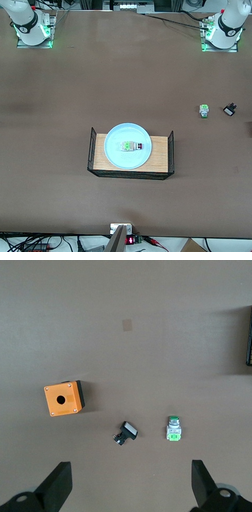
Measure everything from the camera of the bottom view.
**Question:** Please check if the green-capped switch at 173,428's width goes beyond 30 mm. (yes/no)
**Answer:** yes

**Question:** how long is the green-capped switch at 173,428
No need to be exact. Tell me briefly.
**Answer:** around 67 mm

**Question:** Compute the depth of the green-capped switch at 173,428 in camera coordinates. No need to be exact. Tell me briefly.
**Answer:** Estimated at 553 mm.

